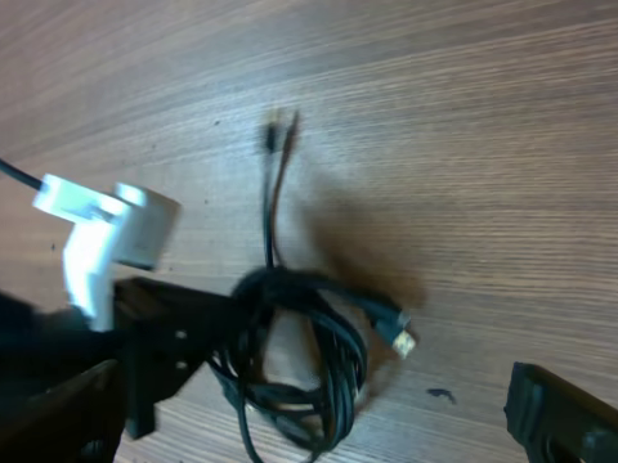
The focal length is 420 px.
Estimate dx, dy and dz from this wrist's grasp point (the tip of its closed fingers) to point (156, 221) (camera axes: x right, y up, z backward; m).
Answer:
(-0.085, 0.040, -0.132)

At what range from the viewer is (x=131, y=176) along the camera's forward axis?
0.416 m

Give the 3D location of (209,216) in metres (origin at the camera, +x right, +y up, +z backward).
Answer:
(-0.086, 0.013, -0.366)

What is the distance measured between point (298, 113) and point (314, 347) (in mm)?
177

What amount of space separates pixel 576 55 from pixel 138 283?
287 millimetres

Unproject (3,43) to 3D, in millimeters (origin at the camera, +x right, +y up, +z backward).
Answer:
(-380, 235, -528)

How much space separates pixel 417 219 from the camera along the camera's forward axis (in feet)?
0.888

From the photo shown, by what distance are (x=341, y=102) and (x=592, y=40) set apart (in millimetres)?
151

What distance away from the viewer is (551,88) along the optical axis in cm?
22.6

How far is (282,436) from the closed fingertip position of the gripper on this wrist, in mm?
278

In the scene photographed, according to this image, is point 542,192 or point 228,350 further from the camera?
point 228,350

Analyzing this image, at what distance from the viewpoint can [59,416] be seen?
7.2 centimetres

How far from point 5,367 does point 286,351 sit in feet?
0.619

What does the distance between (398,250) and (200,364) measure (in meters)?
0.148

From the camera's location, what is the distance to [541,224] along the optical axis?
0.764 feet

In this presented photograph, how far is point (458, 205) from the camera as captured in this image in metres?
0.256

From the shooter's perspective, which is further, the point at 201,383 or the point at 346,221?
the point at 201,383

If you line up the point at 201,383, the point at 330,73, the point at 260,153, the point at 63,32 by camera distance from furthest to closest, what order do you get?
the point at 63,32 > the point at 201,383 > the point at 260,153 > the point at 330,73

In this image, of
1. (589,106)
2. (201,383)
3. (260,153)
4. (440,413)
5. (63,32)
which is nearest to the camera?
(589,106)

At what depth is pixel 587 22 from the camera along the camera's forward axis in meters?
0.215

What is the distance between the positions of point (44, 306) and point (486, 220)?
51.7cm

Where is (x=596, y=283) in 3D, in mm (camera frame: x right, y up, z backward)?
(157, -28, -221)

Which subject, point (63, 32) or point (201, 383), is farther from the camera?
point (63, 32)

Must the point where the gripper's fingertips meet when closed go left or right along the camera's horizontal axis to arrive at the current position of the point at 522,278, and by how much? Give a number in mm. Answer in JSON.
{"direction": "right", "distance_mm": 122}

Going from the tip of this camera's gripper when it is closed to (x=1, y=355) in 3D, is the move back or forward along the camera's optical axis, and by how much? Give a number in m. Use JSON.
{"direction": "forward", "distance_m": 0.095}

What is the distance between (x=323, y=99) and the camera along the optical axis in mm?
301

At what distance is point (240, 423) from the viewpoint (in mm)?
337
